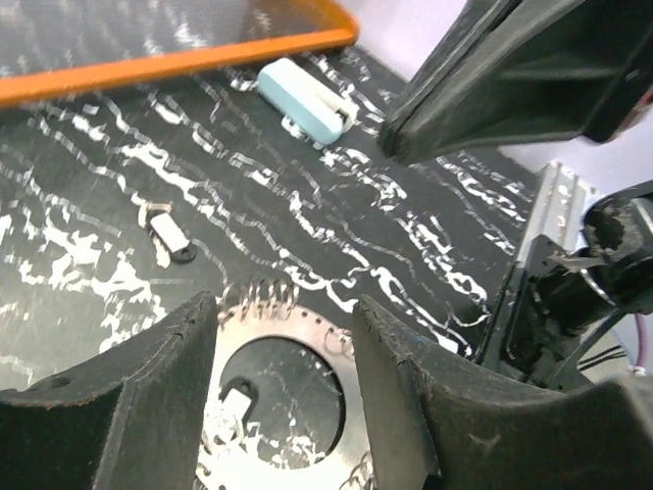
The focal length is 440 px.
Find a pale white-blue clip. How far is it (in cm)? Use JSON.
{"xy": [303, 99], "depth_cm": 44.1}
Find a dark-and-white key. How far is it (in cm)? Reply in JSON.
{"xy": [168, 236], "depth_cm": 31.8}
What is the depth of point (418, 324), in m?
0.364
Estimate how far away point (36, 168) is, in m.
0.312
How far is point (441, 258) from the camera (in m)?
0.423
